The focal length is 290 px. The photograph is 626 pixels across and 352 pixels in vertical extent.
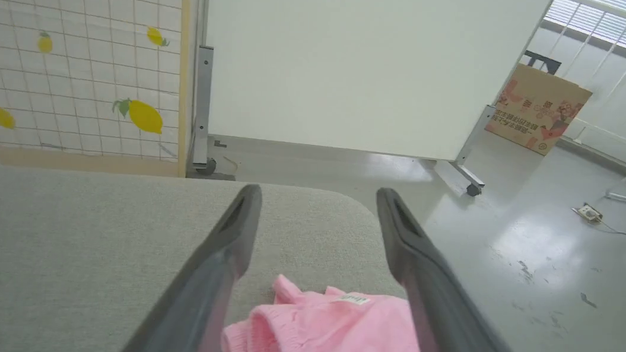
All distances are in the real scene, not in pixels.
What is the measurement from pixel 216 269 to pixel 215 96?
96.3 cm

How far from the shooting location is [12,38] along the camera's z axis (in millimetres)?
592

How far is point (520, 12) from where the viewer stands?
101.1 cm

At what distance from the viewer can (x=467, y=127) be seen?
4.168 ft

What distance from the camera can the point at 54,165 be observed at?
0.780 meters

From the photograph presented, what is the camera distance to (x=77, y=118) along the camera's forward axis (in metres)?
0.723

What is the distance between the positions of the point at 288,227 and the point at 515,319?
0.801 metres

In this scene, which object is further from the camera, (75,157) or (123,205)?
(75,157)

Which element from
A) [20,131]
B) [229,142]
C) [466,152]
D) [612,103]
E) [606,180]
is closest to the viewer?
[20,131]

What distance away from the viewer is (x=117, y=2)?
0.604 meters

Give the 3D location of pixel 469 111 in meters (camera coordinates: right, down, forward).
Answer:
(0.654, -0.270, 1.221)

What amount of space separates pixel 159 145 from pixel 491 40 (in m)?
1.177

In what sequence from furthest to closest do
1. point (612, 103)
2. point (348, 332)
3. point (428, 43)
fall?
point (612, 103) > point (428, 43) > point (348, 332)

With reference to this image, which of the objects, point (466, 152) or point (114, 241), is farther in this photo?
point (466, 152)

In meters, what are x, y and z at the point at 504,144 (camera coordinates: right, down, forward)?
(1.301, -0.214, 1.996)

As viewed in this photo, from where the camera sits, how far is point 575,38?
2.070m

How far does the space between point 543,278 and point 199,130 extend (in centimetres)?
123.1

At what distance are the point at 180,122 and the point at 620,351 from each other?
4.456 ft

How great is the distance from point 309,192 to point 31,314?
318 mm

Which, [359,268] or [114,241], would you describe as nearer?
[114,241]

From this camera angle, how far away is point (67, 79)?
66.7 centimetres

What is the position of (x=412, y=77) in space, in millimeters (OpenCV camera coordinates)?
(364, -361, 1069)

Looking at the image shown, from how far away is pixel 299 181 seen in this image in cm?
107.9
